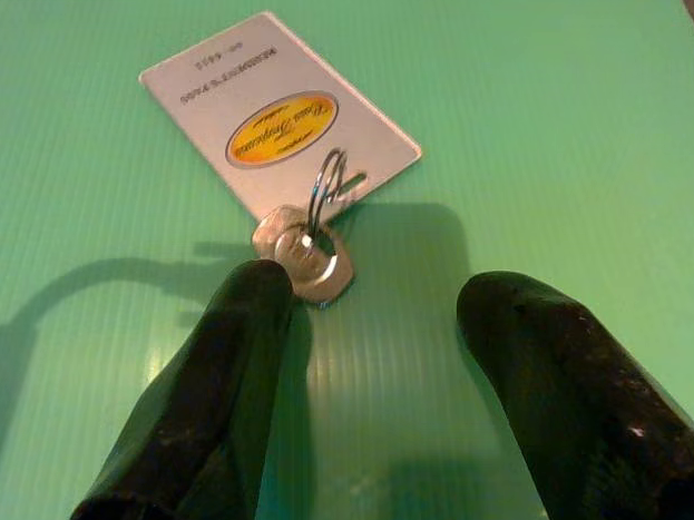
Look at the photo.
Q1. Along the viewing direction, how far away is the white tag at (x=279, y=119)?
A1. 137 millimetres

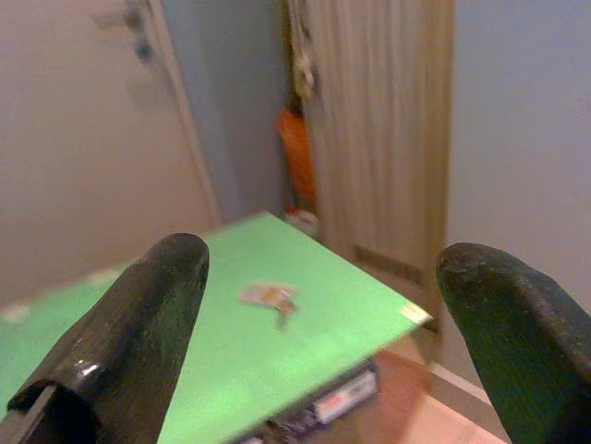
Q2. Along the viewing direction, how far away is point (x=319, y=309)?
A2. 521 millimetres

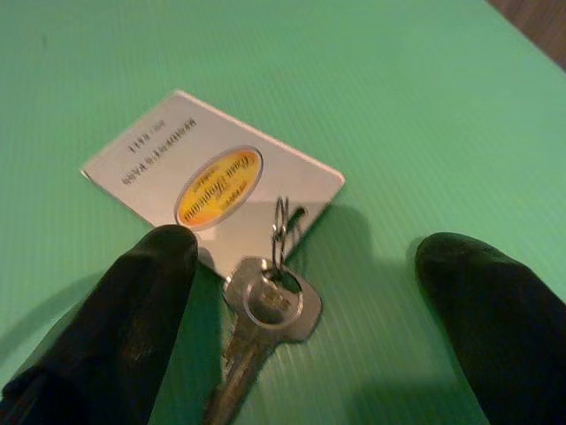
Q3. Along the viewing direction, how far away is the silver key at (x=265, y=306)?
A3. 94 millimetres

